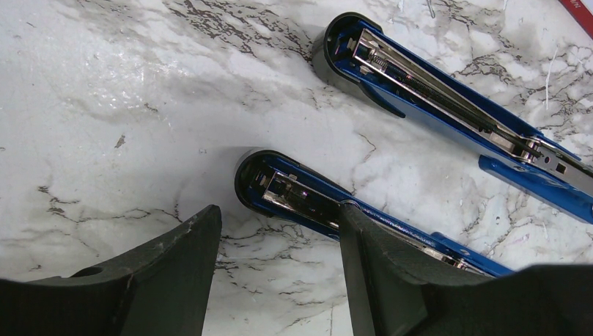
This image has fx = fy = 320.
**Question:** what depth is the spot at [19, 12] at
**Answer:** 11.8 centimetres

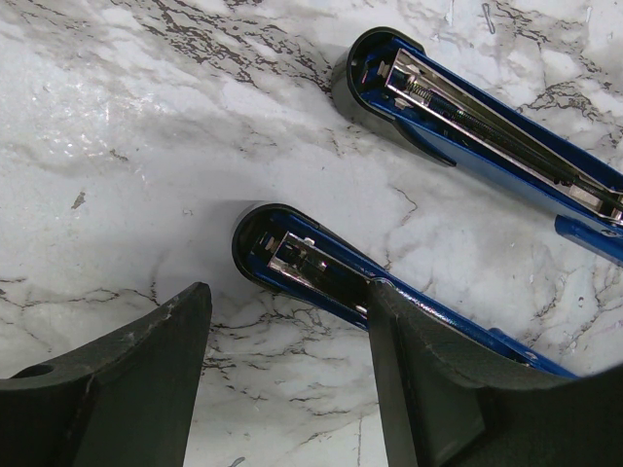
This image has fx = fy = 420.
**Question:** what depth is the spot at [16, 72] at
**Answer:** 12.5 centimetres

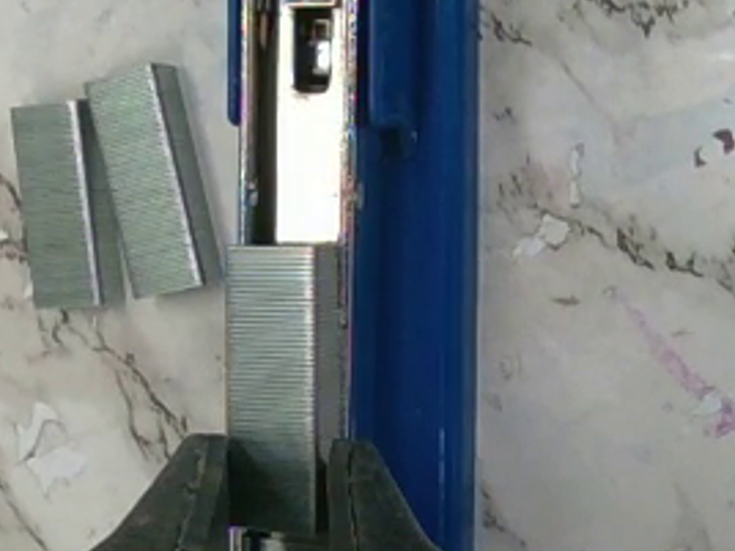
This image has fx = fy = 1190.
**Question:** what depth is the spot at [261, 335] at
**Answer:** 14.8 centimetres

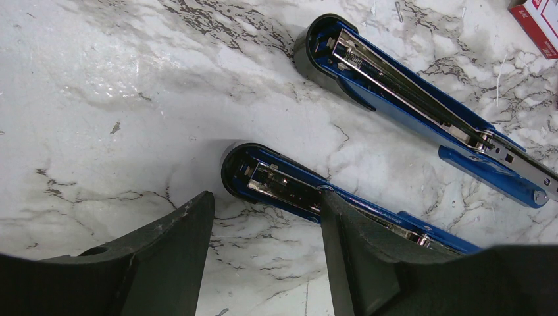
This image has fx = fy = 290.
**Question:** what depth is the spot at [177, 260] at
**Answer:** 9.3 centimetres

